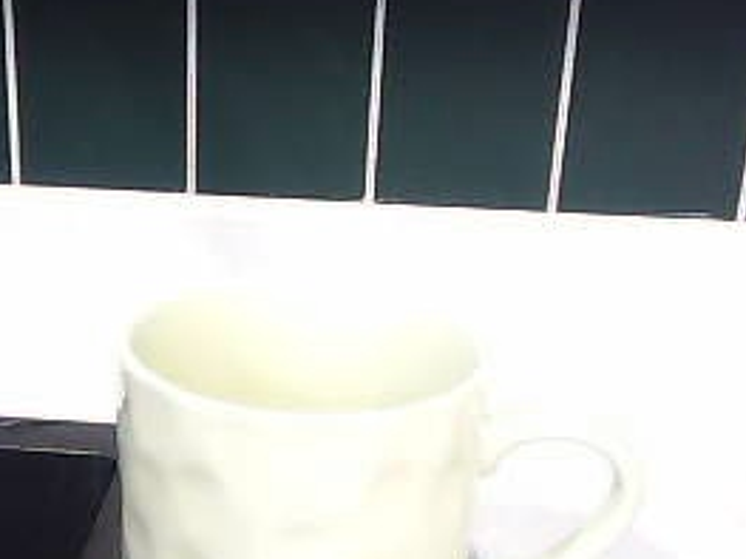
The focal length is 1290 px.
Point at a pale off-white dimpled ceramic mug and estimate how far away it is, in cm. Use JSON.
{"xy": [310, 444], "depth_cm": 27.2}
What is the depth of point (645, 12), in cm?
51.2
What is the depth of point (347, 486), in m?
0.277
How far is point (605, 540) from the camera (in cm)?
31.1
